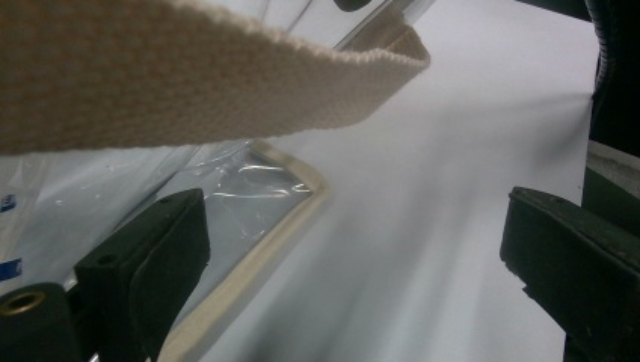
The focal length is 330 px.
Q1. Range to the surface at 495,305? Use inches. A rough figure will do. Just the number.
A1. 7

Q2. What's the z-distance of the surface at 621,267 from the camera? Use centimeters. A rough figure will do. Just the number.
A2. 6

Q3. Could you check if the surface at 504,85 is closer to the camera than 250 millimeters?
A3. No.

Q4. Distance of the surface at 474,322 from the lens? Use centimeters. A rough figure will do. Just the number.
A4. 16

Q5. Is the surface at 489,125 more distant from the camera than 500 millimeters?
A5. No.

